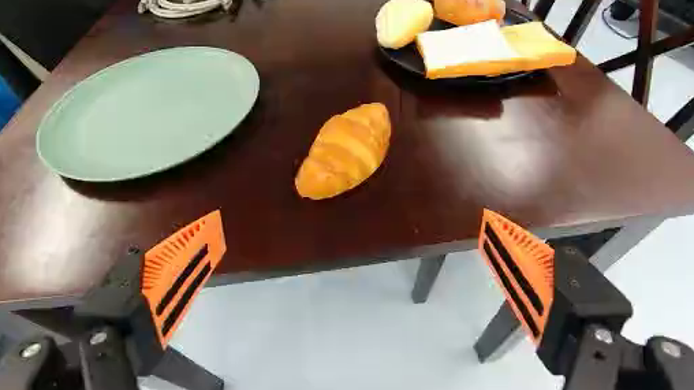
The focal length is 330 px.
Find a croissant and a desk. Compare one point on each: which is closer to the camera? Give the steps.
Croissant: pixel (346, 151), depth ≈ 30.1 cm
Desk: pixel (487, 156), depth ≈ 34.1 cm
Depths: 30.1 < 34.1
Closer: croissant
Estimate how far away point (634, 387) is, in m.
0.102
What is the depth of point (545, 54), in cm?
40.7
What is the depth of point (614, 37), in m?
1.879
